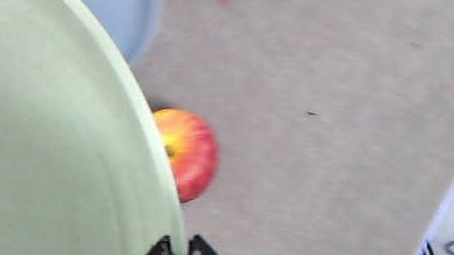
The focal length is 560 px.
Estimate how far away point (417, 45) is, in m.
0.507
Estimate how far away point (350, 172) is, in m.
0.474
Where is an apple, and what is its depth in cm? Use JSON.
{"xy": [189, 139], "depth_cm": 42.2}
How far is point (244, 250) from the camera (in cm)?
45.9
